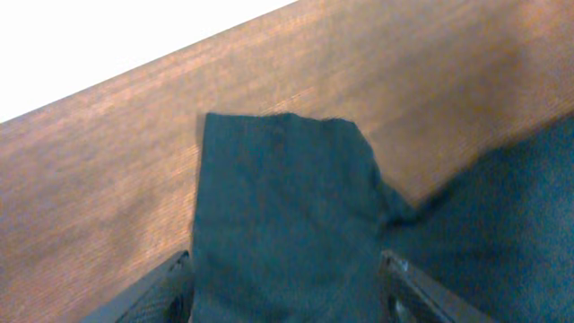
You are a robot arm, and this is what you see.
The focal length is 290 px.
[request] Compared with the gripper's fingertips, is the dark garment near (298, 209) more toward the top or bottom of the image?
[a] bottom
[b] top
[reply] [b] top
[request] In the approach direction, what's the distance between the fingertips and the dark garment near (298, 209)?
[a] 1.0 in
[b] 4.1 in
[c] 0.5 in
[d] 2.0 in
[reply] [b] 4.1 in
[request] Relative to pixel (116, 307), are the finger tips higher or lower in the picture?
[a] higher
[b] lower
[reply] [a] higher
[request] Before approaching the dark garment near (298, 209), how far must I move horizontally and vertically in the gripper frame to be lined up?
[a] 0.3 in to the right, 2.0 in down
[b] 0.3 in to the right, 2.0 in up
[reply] [a] 0.3 in to the right, 2.0 in down
